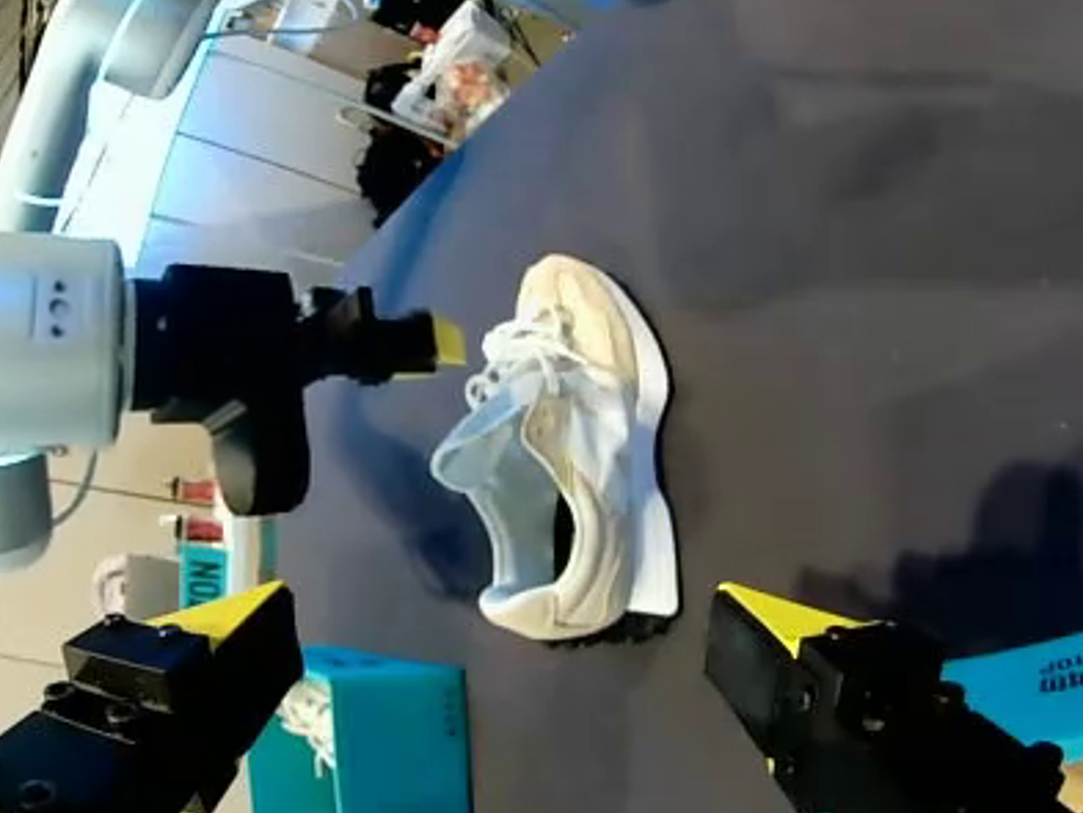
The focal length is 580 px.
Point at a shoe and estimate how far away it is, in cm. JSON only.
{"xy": [549, 456], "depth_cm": 33.6}
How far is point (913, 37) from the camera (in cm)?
26.7
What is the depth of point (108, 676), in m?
0.062
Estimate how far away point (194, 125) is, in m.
2.244
